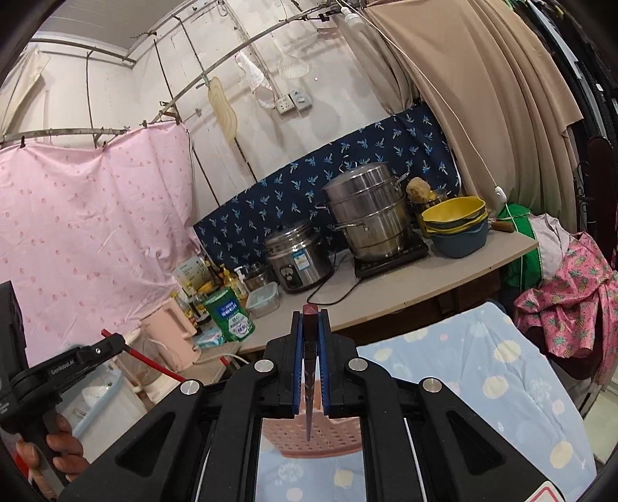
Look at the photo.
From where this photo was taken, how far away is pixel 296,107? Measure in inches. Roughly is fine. 42
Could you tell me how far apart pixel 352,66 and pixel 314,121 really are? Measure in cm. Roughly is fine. 40
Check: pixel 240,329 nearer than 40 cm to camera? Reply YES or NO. NO
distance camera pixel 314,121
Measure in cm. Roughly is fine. 111
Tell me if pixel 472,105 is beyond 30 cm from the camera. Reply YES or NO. YES
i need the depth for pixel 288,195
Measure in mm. 1155
